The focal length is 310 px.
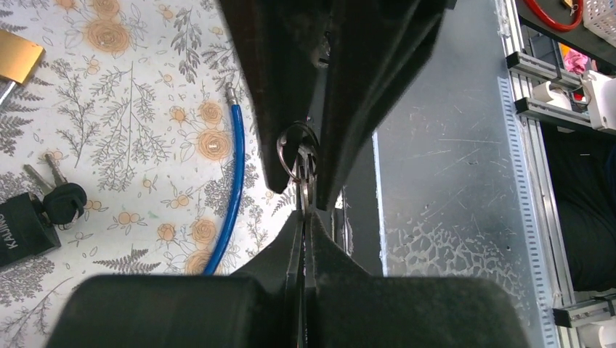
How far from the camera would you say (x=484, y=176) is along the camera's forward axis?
1.904 feet

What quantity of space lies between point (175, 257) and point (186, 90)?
200 millimetres

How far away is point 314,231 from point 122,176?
0.991 ft

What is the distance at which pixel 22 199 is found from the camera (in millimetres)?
276

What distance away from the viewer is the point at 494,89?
0.657 m

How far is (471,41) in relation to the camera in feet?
2.162

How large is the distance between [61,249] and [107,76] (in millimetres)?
191

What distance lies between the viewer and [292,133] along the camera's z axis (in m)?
0.116

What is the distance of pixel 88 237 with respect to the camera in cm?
31.1

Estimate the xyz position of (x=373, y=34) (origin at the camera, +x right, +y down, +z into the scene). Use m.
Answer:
(0.016, -0.035, 0.077)

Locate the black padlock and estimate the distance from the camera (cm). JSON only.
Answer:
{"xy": [22, 233], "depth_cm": 26.9}

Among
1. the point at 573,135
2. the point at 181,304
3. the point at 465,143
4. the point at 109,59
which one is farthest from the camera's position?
the point at 573,135

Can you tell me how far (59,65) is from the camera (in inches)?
13.10

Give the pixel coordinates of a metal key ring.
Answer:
(298, 154)

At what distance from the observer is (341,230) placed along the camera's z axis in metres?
0.430

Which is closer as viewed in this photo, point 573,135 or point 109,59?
point 109,59

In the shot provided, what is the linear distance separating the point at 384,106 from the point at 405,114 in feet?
1.440

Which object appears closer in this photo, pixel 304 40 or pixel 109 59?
pixel 304 40

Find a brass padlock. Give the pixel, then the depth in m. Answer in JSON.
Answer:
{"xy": [17, 58], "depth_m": 0.306}

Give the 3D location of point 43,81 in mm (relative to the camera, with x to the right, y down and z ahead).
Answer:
(-278, -101, 324)
